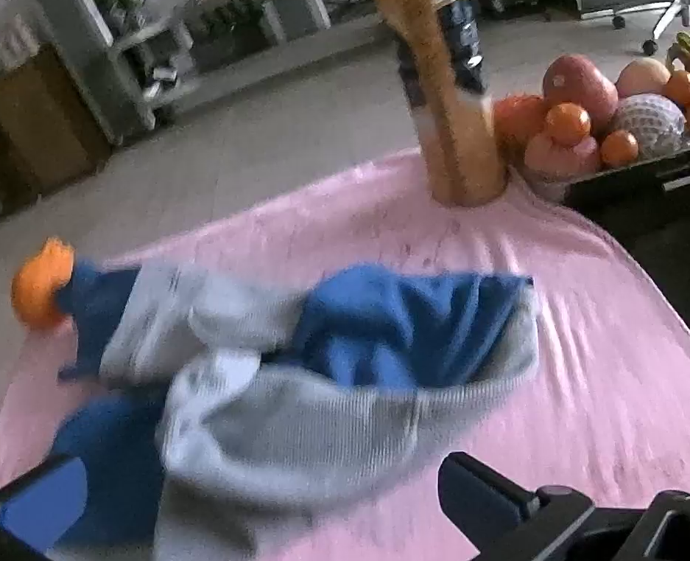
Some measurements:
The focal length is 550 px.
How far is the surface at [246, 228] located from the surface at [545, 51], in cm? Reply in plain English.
171 centimeters
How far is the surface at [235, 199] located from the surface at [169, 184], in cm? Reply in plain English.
41 centimeters
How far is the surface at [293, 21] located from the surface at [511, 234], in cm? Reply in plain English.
196 centimeters
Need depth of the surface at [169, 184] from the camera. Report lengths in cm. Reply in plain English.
Maybe 193 centimeters.
